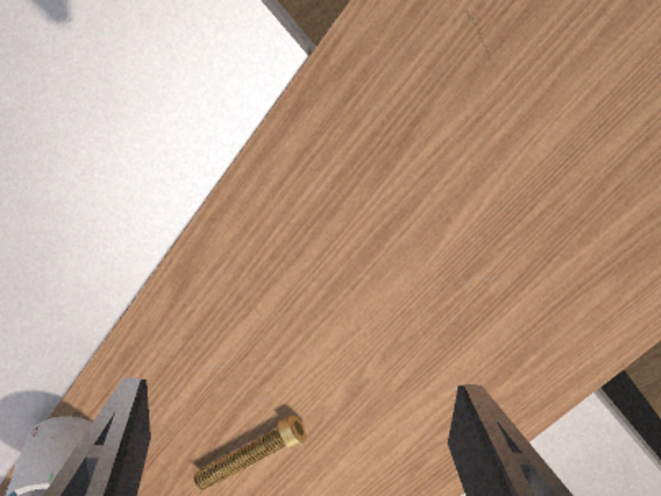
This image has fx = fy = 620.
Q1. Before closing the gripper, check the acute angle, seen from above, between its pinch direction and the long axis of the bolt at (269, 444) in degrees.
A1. 38°

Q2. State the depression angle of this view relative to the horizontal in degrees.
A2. 55°

